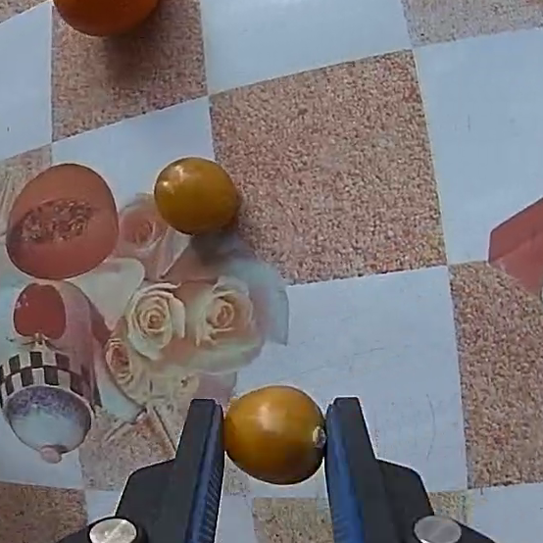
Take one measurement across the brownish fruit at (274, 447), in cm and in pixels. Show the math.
Actual span ~ 2.0 cm
Endpoints: (274, 386), (274, 483)
Apparent span = 483 - 386 = 97 px
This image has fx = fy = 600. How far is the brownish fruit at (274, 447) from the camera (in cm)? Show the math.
Depth = focal length * actual span / apparent span = 600 * 2.0 / 97 = 12.4 cm
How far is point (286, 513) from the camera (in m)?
0.174
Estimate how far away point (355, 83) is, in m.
0.171
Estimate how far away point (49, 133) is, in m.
0.212
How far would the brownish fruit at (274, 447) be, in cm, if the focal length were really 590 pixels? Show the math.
Depth = focal length * actual span / apparent span = 590 * 2.0 / 97 = 12.2 cm
